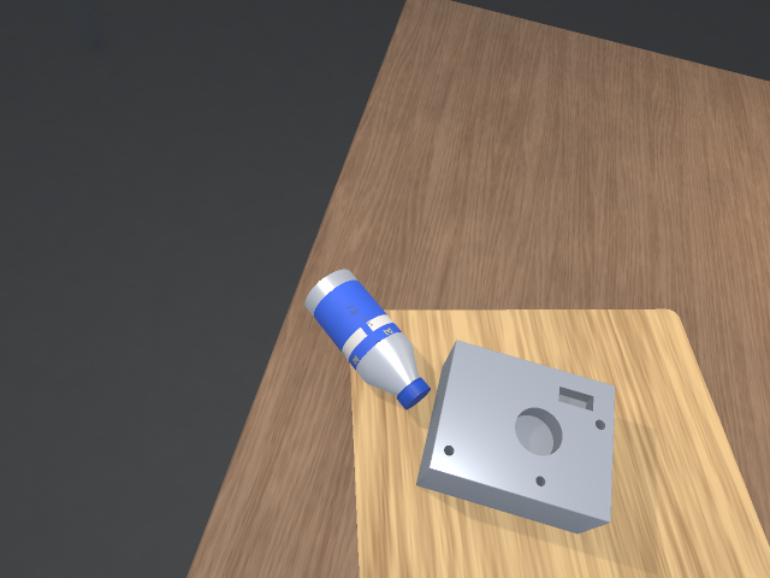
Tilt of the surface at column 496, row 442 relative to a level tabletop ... 0°
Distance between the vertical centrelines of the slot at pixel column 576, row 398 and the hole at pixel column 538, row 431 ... 5 cm
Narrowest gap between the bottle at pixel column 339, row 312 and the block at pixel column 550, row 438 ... 1 cm
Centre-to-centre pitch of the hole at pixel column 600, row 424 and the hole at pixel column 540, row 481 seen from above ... 8 cm
